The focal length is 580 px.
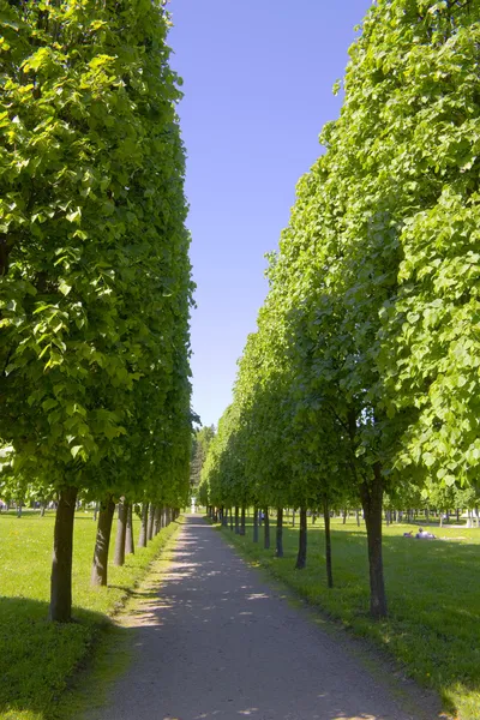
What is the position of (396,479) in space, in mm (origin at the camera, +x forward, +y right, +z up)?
(11531, 3126, -2383)

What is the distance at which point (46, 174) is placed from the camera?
6117 mm

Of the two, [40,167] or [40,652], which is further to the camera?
[40,652]

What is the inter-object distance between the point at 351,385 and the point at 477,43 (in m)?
4.97

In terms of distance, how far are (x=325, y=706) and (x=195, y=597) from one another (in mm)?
10048

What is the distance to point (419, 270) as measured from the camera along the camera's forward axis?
7.07m

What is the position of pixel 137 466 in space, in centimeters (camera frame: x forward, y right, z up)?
(1093, -194, -201)

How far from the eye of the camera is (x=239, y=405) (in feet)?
125

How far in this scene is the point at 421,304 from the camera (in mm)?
7039

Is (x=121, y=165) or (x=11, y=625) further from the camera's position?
(x=11, y=625)

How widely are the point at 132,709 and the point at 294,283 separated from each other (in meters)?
10.2

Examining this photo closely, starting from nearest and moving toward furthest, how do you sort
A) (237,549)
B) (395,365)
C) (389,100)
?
1. (395,365)
2. (389,100)
3. (237,549)

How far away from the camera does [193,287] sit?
1479 centimetres

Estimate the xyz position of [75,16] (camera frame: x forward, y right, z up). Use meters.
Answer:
(6.58, -1.88, 3.92)

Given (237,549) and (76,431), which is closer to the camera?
(76,431)

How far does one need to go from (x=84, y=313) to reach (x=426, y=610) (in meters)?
12.4

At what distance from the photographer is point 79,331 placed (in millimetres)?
5973

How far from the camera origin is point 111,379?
6570mm

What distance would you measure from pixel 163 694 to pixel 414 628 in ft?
19.0

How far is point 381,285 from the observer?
879 centimetres

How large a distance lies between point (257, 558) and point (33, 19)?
24.9 m

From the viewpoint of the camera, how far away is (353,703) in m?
7.28

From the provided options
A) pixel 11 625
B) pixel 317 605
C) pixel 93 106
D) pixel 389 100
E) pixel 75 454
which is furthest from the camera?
pixel 317 605
